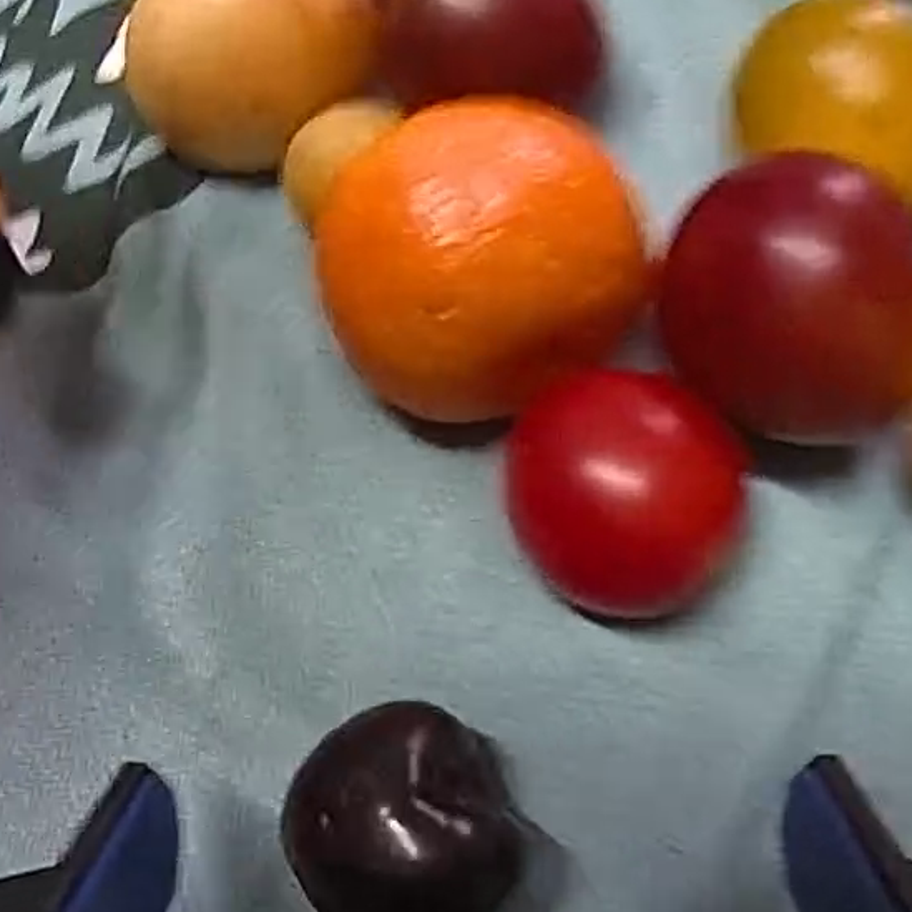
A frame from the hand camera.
the orange at (482, 261) z distance from camera	4.8 inches
grip width for the orange at (482, 261)	1.7 inches
